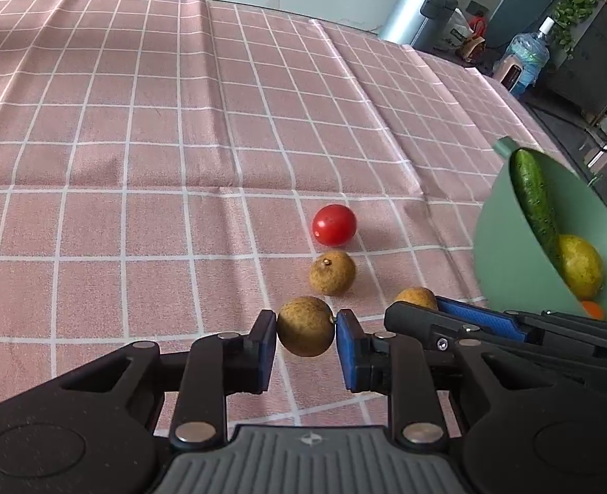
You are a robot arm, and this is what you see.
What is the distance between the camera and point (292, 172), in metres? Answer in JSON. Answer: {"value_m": 0.281}
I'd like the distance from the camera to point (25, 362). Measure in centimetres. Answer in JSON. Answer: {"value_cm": 14.7}
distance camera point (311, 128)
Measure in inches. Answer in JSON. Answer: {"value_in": 13.0}
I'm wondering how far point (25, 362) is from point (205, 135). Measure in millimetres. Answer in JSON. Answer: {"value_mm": 201}
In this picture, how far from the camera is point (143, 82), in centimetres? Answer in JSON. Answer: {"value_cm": 29.2}
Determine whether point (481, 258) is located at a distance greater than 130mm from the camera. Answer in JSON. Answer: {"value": true}
